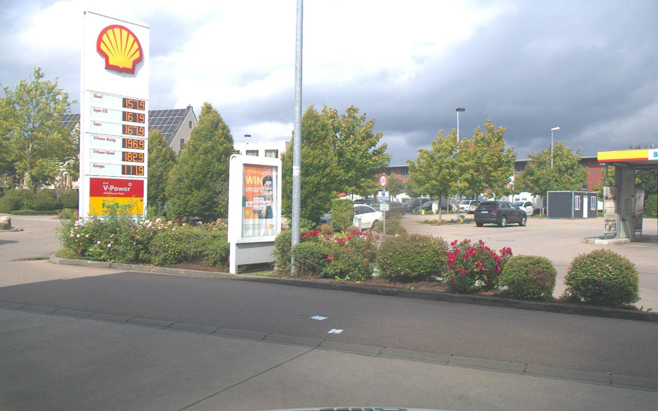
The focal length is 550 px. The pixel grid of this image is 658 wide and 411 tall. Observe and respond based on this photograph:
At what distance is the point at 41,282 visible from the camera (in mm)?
11457

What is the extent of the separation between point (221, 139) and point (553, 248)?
20021mm

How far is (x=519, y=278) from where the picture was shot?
29.0 ft

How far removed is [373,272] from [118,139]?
10416 mm

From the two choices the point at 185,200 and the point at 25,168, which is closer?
the point at 185,200

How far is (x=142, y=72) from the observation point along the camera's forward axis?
704 inches

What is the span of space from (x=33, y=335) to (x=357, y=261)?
18.8ft

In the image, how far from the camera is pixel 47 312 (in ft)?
27.4

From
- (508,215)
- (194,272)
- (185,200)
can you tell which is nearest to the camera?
(194,272)

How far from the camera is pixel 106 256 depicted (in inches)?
559

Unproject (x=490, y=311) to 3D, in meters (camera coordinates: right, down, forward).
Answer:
(2.32, 1.55, 8.22)

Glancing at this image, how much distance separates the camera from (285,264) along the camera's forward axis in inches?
511

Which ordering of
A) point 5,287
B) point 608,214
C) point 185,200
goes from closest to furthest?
1. point 5,287
2. point 608,214
3. point 185,200

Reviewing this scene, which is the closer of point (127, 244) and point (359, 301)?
point (359, 301)

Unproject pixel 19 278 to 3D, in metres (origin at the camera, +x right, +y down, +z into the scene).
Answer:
(-6.77, 1.58, 11.90)

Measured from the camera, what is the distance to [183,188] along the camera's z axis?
107 feet

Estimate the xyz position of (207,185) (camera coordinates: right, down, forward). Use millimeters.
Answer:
(-7364, -907, 32200)

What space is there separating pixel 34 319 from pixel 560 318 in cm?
738

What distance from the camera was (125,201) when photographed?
57.5 feet

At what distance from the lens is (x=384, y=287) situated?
32.6 feet

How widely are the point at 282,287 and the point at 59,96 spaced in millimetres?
60343

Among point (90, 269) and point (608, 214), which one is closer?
point (90, 269)

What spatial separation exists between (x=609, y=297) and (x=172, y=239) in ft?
31.5
